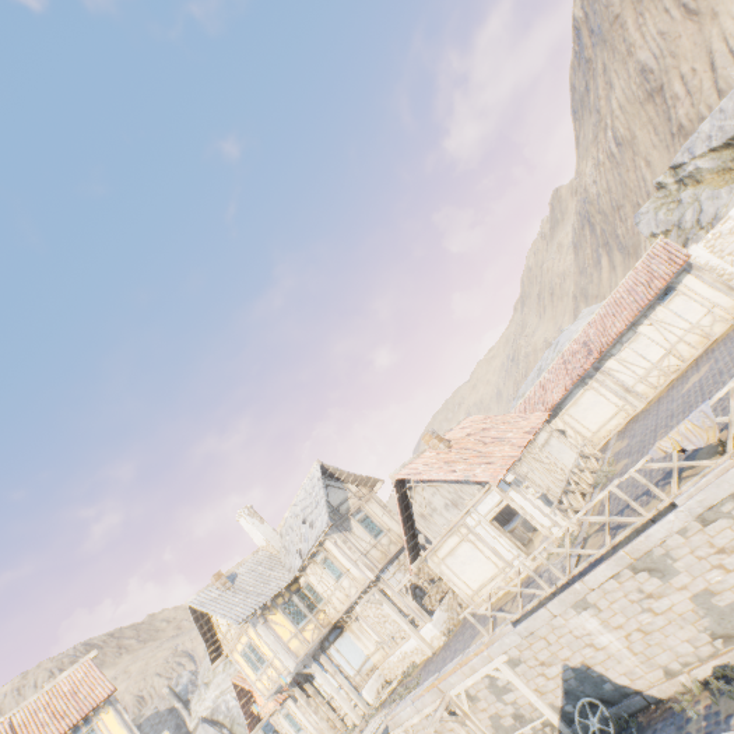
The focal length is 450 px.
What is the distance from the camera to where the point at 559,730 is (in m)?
12.5

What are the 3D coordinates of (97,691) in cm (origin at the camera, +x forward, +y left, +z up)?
(2188, 1401, -1693)

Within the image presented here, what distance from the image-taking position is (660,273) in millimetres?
19835

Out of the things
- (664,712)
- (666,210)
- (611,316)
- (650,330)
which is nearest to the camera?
(664,712)

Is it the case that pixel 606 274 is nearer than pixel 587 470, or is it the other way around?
pixel 587 470

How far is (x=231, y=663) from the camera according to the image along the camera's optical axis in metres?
54.7

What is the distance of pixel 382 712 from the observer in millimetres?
17358

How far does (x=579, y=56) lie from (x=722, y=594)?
98.2 meters

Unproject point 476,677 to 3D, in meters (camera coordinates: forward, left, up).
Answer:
(13.59, -3.48, -9.95)

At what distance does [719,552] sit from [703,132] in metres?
25.9

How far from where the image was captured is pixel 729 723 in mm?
8716

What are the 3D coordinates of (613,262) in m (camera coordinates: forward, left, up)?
(62.82, -33.67, 13.97)

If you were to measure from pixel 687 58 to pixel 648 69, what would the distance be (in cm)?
671

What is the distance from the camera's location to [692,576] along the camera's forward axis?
32.4ft

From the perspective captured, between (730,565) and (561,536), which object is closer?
(730,565)

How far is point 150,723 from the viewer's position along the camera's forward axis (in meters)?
50.0

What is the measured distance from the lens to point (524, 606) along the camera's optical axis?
13.3 meters

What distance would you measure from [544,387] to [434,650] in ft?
47.6

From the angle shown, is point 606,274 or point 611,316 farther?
point 606,274

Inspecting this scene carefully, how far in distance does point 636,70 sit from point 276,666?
226ft

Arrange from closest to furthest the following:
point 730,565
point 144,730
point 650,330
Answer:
point 730,565 < point 650,330 < point 144,730

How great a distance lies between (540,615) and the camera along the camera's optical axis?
472 inches

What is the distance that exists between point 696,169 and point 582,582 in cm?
2546
